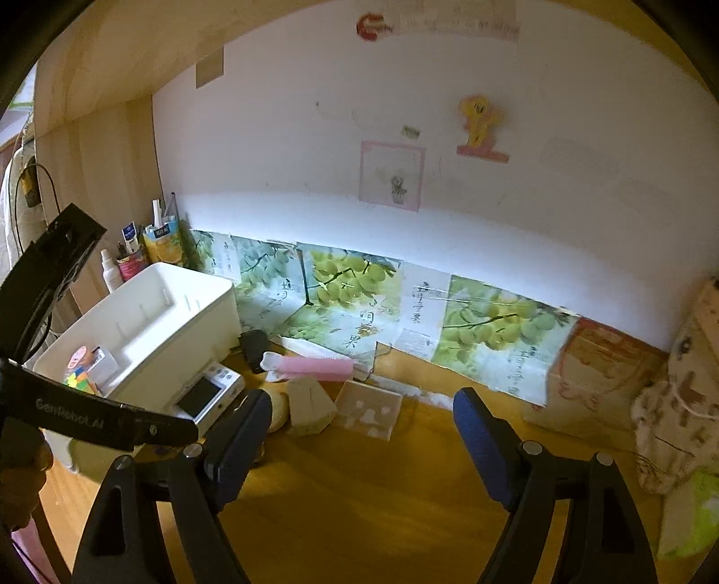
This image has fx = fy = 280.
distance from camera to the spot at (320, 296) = 416 millimeters
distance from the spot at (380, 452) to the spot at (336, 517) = 77 millimeters
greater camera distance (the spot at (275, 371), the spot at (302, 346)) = the spot at (302, 346)
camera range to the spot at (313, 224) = 345 millimeters
